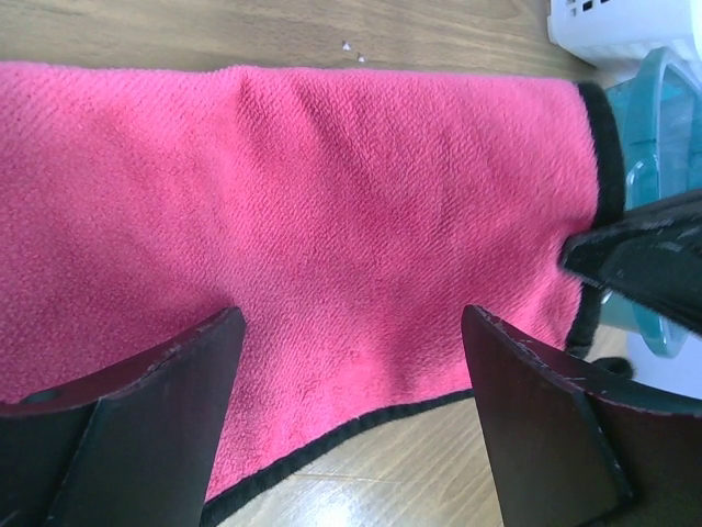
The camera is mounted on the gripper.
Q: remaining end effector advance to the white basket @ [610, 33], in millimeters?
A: 281 mm.
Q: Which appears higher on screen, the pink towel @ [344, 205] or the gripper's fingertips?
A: The pink towel @ [344, 205].
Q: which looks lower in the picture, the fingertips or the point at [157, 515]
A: The point at [157, 515].
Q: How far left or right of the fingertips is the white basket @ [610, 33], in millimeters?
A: Right 210 mm.
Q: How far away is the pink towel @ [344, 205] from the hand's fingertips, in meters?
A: 0.040 m.
